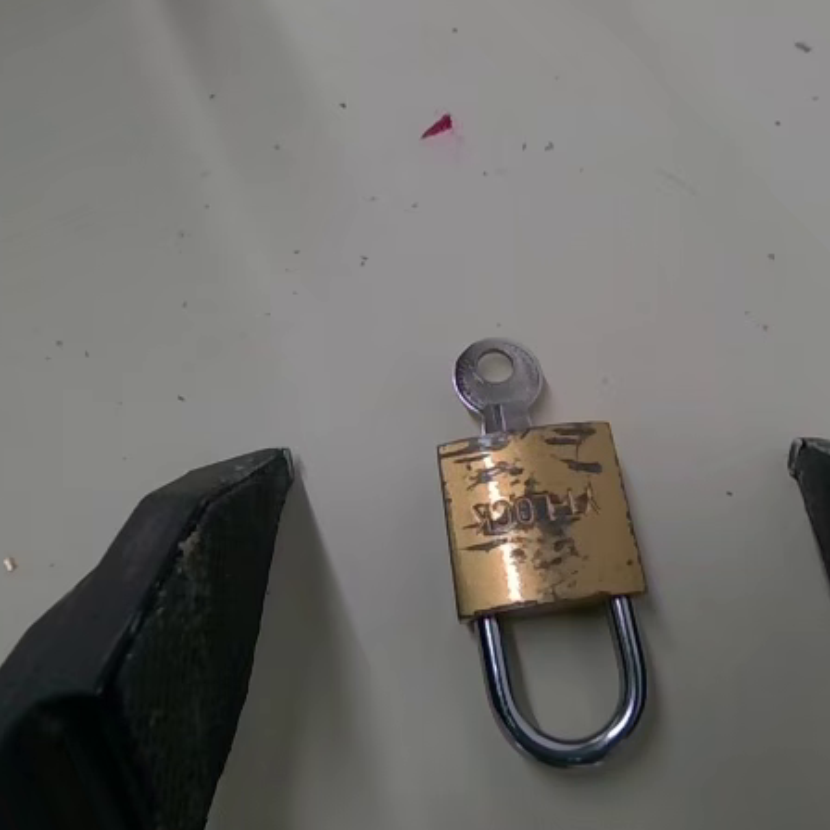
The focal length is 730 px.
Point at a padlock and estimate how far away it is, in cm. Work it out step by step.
Location: (538, 514)
Endpoints: (515, 345), (575, 766)
Span in the image = √((575 − 515)² + (766 − 345)²) = 425 px
Actual span ≈ 5.9 cm
Distance from the camera = focal length × actual span / span in the image = 730 × 5.9 / 425 = 10.1 cm
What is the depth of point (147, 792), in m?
0.06
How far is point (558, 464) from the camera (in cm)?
9.6
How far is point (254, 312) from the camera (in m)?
0.12
